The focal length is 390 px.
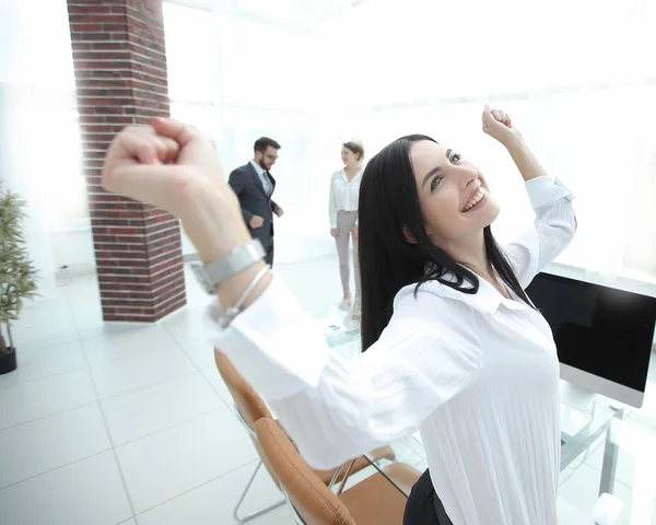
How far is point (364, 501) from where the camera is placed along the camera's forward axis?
4.38 ft

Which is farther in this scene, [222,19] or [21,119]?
[222,19]

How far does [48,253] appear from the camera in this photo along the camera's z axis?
4246 mm

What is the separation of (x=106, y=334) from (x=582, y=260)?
4.31 metres

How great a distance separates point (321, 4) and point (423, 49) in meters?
2.31

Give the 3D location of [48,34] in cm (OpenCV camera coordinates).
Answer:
(-278, -227, 392)

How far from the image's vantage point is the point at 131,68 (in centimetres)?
338

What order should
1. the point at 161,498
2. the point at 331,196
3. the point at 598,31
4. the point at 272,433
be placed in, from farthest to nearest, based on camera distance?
the point at 331,196 → the point at 598,31 → the point at 161,498 → the point at 272,433

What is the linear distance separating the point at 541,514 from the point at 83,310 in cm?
468

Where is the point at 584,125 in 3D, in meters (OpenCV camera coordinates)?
(2.06, -1.10, 3.16)

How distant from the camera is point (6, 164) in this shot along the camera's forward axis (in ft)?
12.7

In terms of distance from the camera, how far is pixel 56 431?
2.38 m

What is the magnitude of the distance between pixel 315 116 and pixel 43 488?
5825 mm

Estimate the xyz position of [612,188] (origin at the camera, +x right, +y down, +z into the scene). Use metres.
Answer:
(2.20, -0.57, 3.04)

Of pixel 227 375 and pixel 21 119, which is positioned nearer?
pixel 227 375

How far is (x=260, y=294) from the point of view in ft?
1.44

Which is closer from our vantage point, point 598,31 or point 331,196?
point 598,31

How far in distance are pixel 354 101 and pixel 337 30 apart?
3.76ft

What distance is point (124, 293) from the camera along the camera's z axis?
3.81 metres

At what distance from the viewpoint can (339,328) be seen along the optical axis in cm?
234

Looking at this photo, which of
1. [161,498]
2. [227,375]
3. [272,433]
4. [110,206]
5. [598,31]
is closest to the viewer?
[272,433]

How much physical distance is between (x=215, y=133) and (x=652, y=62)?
494 cm

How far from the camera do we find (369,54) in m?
5.45
